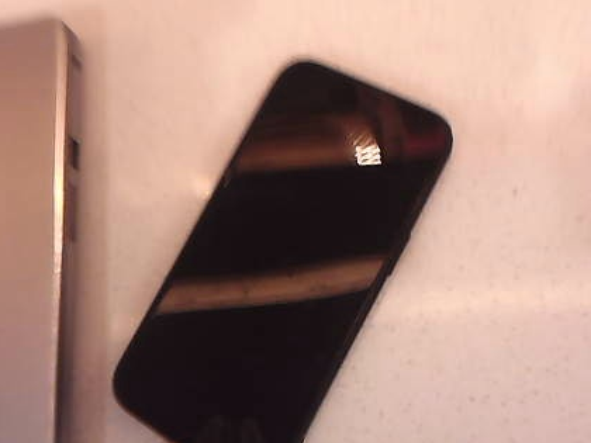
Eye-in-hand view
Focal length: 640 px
Q: Estimate how far from the lens the phone @ [287, 272] is. (Unit: m) Leave out the unit.
A: 0.255
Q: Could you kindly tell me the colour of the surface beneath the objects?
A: Pale pinkish white
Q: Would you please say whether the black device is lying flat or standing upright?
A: Lying flat
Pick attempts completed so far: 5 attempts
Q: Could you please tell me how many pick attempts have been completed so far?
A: 5 attempts have been completed so far.
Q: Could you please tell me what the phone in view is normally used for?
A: It is normally used for making calls, sending messages and running apps.
